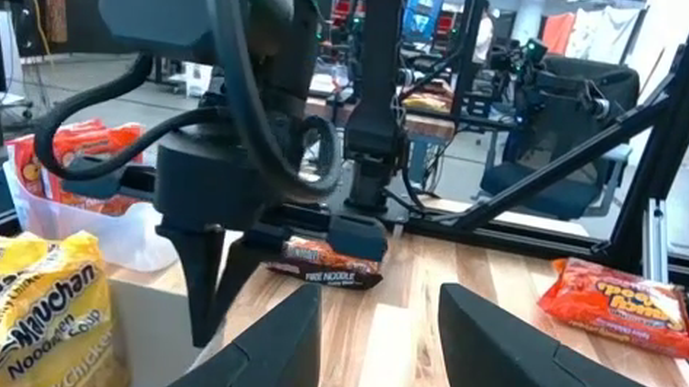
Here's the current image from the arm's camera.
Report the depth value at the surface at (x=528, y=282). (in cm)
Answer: Approximately 57.9 cm.
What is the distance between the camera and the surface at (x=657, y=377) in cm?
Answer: The surface at (x=657, y=377) sits about 42.7 cm away.
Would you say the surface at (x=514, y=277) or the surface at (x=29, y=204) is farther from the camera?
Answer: Farther: the surface at (x=514, y=277)
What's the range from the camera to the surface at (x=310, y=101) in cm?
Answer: Maybe 174.5 cm.
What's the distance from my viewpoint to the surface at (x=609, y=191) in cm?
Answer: I'd estimate 244.8 cm.
